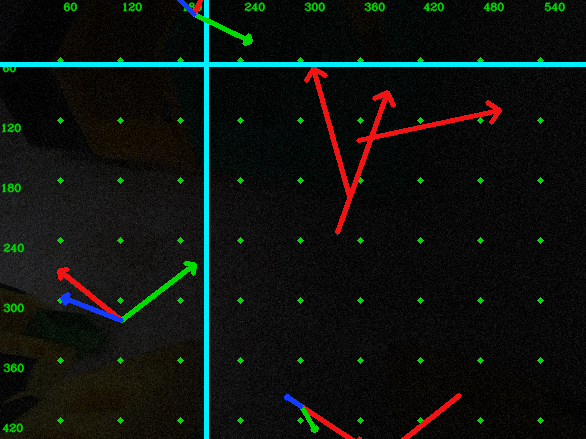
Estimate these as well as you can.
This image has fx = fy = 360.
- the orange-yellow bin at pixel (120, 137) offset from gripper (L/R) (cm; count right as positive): -11.8
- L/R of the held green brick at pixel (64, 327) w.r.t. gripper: left
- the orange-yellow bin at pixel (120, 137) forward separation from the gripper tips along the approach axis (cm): 17.8
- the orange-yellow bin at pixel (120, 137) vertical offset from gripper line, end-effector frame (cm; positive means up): 1.9
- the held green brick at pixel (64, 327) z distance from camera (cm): 22.8
